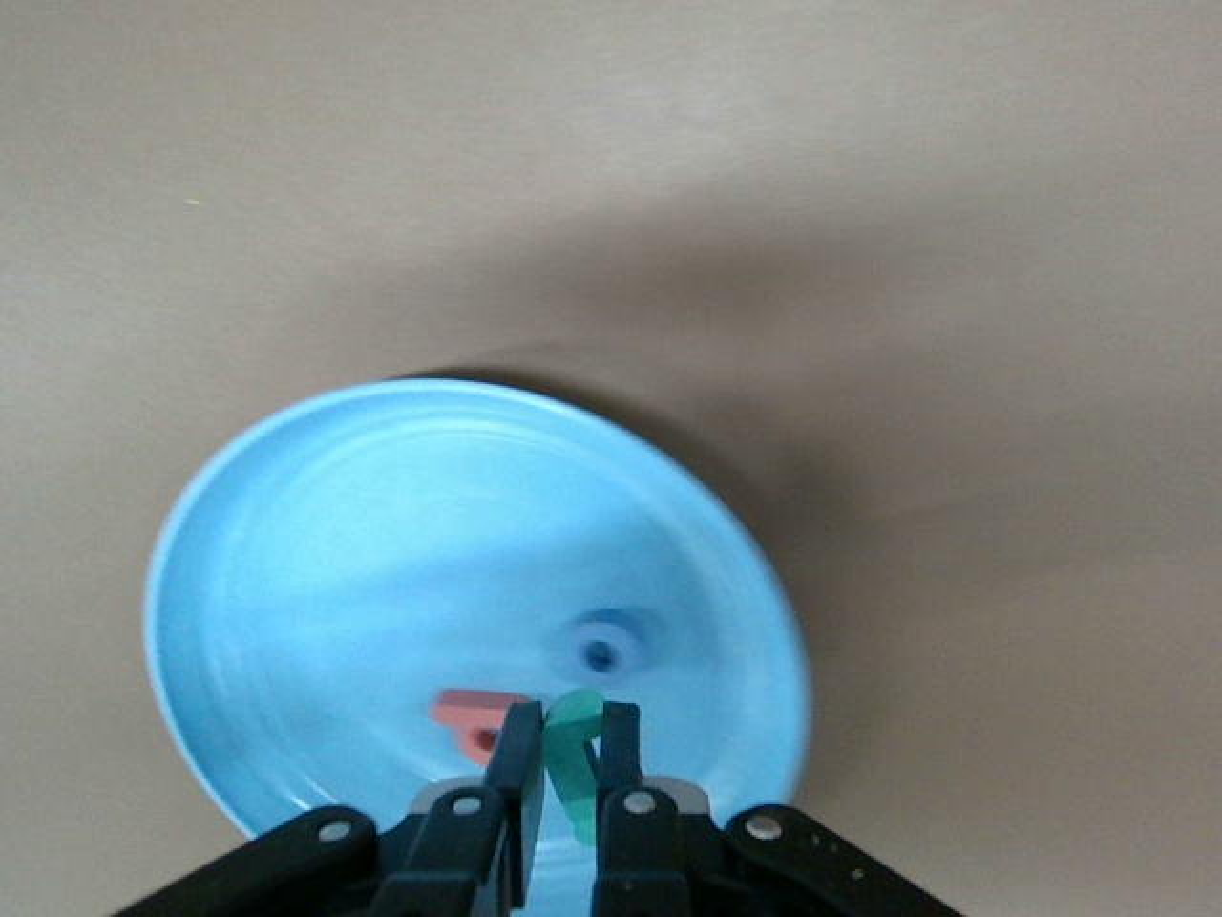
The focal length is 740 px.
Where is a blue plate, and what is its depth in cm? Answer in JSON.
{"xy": [396, 543], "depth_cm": 22.2}
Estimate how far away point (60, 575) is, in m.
0.246
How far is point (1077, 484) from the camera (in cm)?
20.1
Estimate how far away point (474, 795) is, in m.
0.119
